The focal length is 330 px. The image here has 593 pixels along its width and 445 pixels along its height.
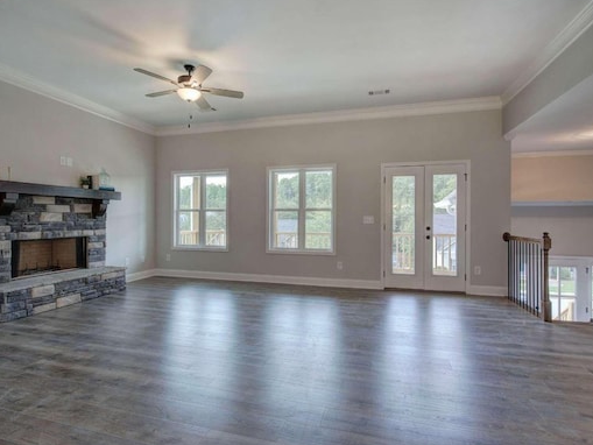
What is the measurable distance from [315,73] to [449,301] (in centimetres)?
366

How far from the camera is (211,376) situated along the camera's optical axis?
2499 millimetres

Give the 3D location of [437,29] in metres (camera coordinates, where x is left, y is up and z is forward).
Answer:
(-1.35, 1.85, 3.19)

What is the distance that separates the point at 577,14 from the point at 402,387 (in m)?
3.49

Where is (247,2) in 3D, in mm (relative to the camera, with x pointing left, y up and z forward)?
(416, 1860, 2800)

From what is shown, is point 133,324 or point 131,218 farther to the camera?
point 131,218

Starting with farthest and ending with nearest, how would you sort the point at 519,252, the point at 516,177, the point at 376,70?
the point at 516,177, the point at 519,252, the point at 376,70

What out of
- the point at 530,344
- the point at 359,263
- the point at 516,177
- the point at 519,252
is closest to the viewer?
the point at 530,344

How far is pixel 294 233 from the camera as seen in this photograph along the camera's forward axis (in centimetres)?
616

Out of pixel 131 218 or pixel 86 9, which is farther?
pixel 131 218

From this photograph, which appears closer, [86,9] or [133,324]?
[86,9]

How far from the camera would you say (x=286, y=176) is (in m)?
6.23

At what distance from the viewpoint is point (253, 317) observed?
401cm

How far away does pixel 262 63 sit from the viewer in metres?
3.95

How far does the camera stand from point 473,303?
472 cm

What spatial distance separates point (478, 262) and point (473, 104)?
248cm

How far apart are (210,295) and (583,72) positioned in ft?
16.8

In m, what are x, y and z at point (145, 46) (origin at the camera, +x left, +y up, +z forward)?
(1.61, 1.87, 3.50)

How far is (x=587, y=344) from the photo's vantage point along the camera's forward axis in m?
3.22

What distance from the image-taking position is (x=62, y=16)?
3001 mm

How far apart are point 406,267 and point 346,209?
1.39 metres

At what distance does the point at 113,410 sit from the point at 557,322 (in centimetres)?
455

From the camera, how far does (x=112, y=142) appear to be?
19.0ft
